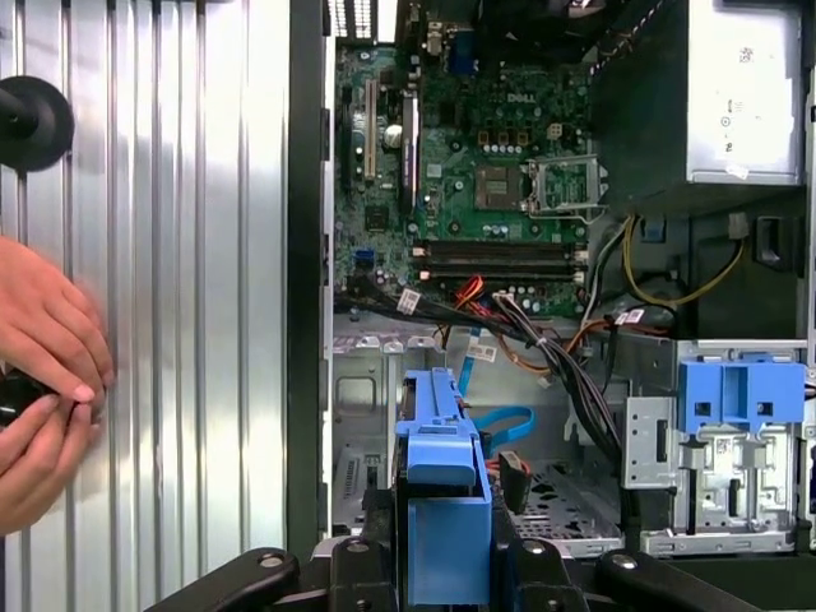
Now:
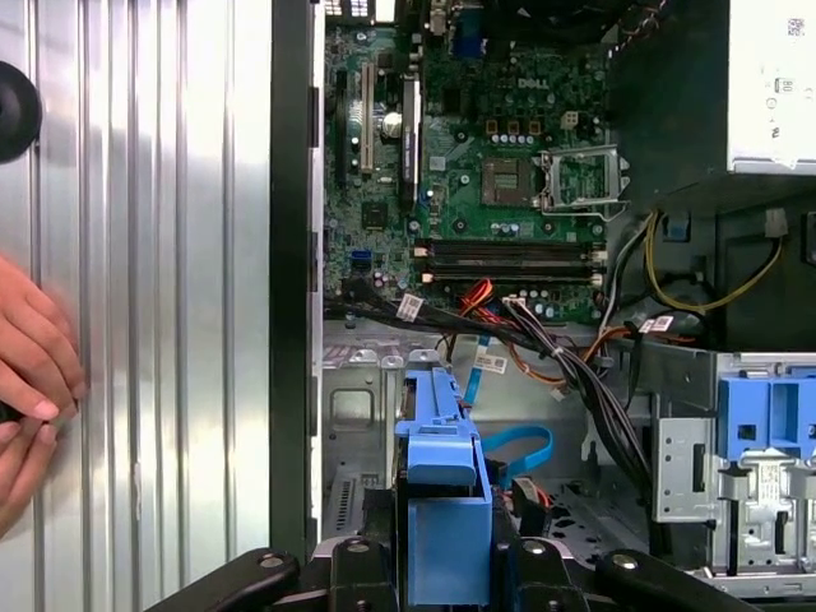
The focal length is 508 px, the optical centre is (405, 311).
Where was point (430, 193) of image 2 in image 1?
[427, 198]
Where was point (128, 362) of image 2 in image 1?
[151, 352]
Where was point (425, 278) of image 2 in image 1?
[422, 275]
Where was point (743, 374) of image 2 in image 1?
[700, 358]
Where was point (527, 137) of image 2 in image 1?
[515, 146]
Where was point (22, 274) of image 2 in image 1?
[57, 271]
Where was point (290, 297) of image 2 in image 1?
[305, 290]
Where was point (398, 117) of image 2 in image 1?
[398, 129]
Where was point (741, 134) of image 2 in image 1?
[699, 148]
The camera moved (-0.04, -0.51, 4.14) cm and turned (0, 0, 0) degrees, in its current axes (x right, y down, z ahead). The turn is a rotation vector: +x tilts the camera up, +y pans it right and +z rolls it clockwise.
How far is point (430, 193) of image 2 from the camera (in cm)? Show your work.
Match in image 1: (427, 198)
Lens distortion: small
With the camera's turn undone = (427, 198) rotated by (0, 0, 0) degrees = (427, 198)
Parallax in y = 198 - 193 = 5 px, too small to triangulate
Depth: about 41.9 cm
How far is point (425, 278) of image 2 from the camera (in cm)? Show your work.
Match in image 1: (422, 275)
Lens distortion: small
With the camera's turn undone = (422, 275) rotated by (0, 0, 0) degrees = (422, 275)
Parallax in x = 422 - 425 = -3 px, too small to triangulate
Depth: about 39.8 cm
